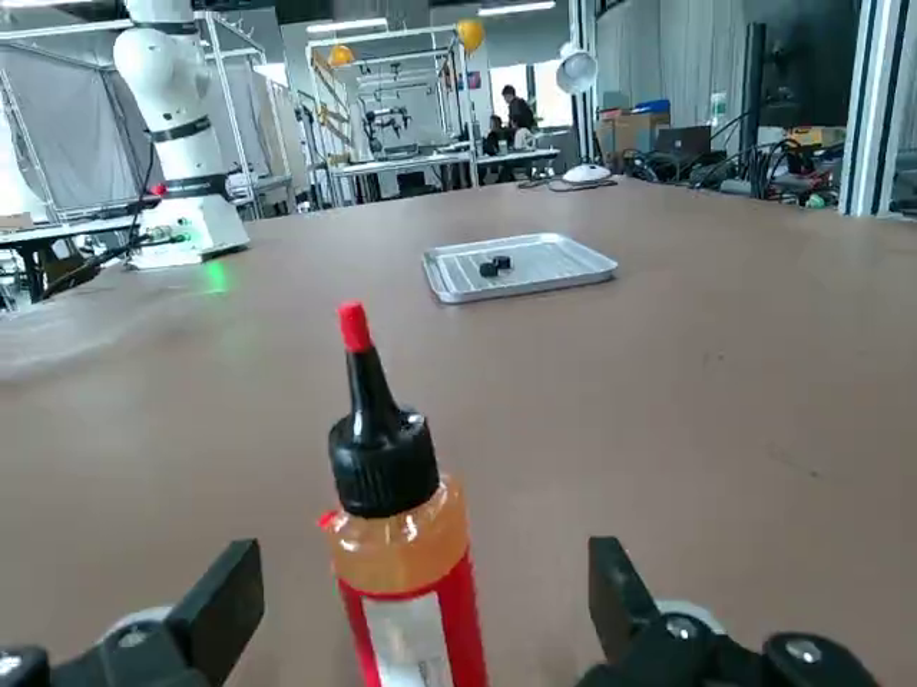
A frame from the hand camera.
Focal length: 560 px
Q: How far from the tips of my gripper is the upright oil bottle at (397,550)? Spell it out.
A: Four centimetres
